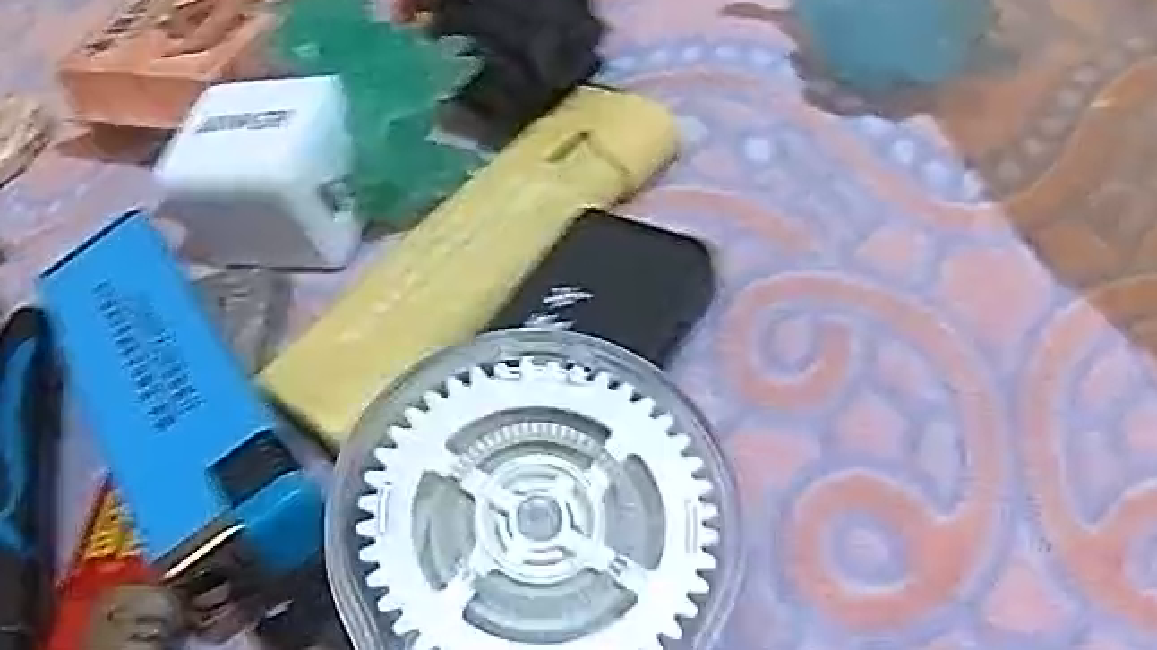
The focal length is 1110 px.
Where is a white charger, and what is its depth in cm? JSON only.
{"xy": [251, 181], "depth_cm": 17.4}
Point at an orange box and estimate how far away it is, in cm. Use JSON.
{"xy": [201, 27], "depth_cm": 21.9}
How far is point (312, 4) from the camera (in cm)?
18.5
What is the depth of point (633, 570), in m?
0.119
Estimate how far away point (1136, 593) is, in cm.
11.7
